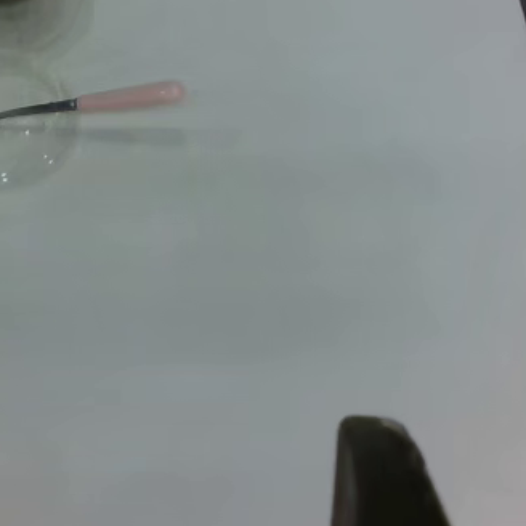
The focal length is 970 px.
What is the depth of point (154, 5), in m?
0.595
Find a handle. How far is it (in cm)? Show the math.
Location: (157, 93)
Opposite edges: (77, 104), (185, 90)
Size in pixels = √((185 − 77)² + (104 − 90)²) = 109 px
True size ≈ 6.3 cm
Distance = focal length × true size / size in pixels = 970 × 6.3 / 109 = 56.1 cm
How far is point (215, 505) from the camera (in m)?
0.458
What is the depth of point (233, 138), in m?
0.552
